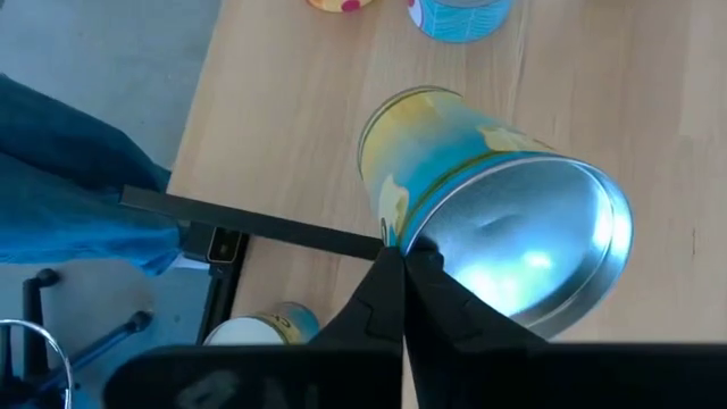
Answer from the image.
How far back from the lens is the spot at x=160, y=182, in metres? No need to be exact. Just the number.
1.08
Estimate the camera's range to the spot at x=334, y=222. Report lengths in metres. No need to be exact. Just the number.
0.21
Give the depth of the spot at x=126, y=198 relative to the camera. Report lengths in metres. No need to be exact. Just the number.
0.20
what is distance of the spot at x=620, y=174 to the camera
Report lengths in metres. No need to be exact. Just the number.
0.33
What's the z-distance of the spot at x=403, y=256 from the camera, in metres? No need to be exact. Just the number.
0.10
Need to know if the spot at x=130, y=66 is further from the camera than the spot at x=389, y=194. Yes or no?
Yes.
